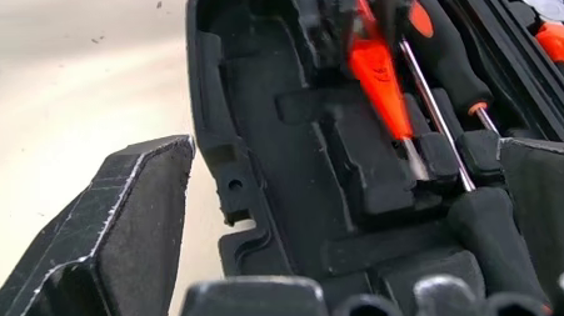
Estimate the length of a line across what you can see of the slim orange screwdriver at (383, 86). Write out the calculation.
True size ≈ 1.4 cm
Opposite edges: (365, 92), (397, 82)
Size in pixels = √((397 − 365)² + (92 − 82)²) = 34 px
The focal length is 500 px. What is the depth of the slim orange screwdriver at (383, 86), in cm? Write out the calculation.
Depth = focal length × true size / size in pixels = 500 × 1.4 / 34 = 20.6 cm
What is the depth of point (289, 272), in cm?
16.3
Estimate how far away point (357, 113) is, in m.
0.205
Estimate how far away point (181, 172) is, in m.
0.097
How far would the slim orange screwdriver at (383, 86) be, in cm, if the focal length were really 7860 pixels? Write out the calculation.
Depth = focal length × true size / size in pixels = 7860 × 1.4 / 34 = 323.6 cm
